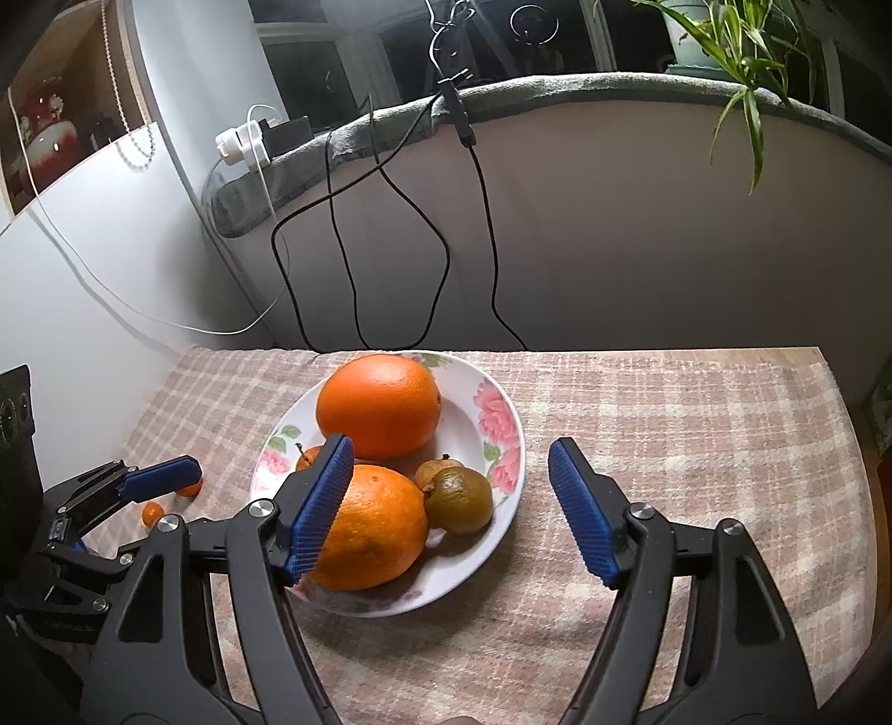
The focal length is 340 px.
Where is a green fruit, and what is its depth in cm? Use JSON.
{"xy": [456, 494], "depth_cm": 14.4}
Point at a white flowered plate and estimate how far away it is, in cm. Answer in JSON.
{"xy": [478, 431], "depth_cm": 19.8}
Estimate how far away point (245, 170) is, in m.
0.509
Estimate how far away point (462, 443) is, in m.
0.202
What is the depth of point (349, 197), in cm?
36.0
